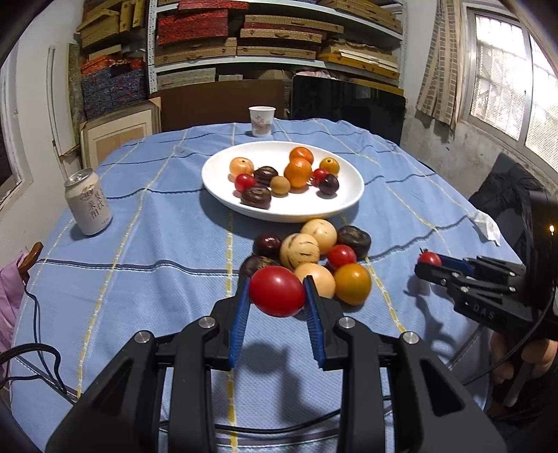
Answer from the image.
**Question:** A robot ignoring depth compares the image sizes of the red tomato at column 276, row 290 and the dark fruit at column 351, row 236. Would it overestimate or underestimate the true size of the dark fruit at column 351, row 236 relative to the red tomato at column 276, row 290?
**Answer:** underestimate

**Question:** A helper must lay a rope straight from the camera to one object. Which requires the longest rope, the red tomato at column 276, row 290 or the paper cup?
**Answer:** the paper cup

**Question:** Which sits closer to the frame's left border: the dark fruit at column 351, row 236 or the paper cup?
**Answer:** the paper cup

**Question:** Judging sizes from this photo as if everything were the same distance away, would you overestimate or underestimate the size of the dark fruit at column 351, row 236 relative to the paper cup?
**Answer:** overestimate

